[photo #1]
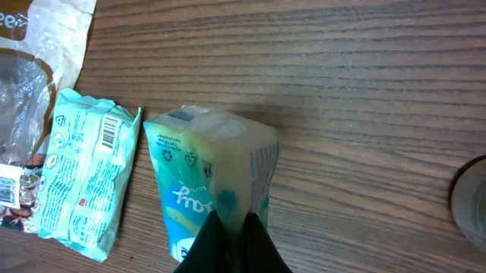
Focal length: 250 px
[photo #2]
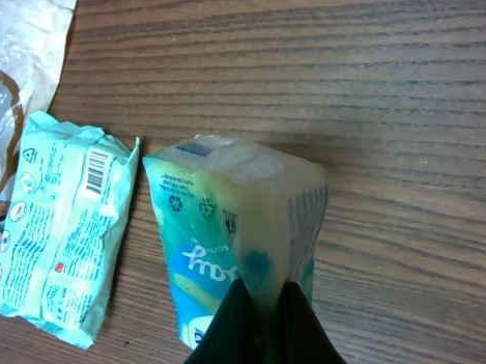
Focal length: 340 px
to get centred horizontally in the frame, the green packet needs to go right.
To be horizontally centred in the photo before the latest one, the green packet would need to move right.
